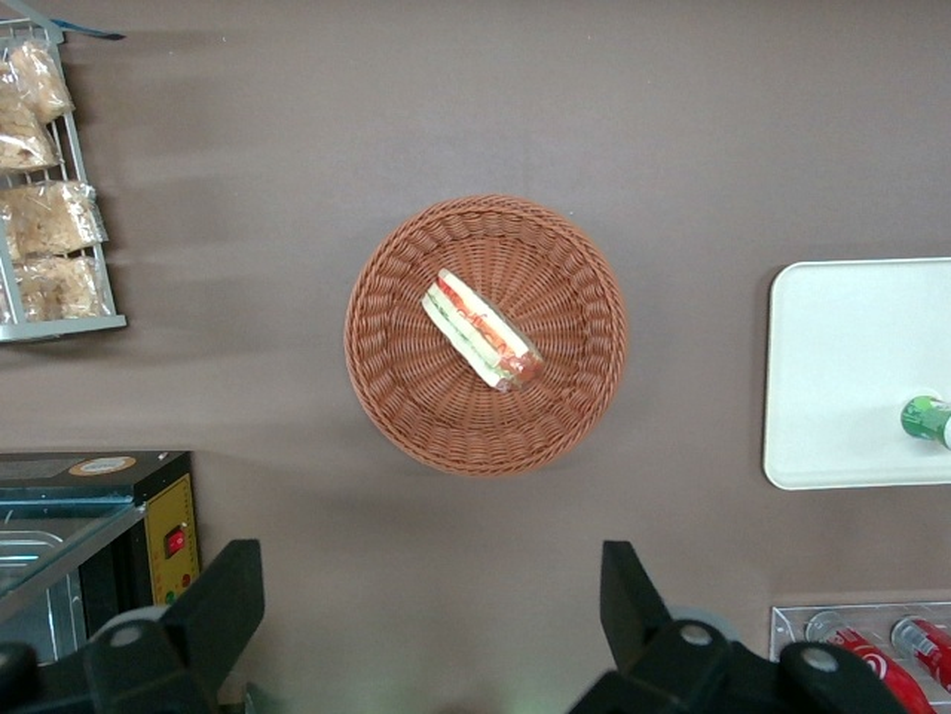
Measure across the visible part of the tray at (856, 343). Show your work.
Actual size: about 25.7 cm
Edge pixels: (856, 261), (856, 487)
Apparent size = 487 - 261 = 226 px
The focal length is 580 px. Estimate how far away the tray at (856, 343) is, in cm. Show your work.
Depth = focal length * actual size / apparent size = 580 * 25.7 / 226 = 66.0 cm
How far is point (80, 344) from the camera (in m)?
0.620
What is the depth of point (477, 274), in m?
0.604
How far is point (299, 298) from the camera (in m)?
0.619
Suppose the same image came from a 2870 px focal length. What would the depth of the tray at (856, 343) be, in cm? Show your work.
Depth = focal length * actual size / apparent size = 2870 * 25.7 / 226 = 326.4 cm
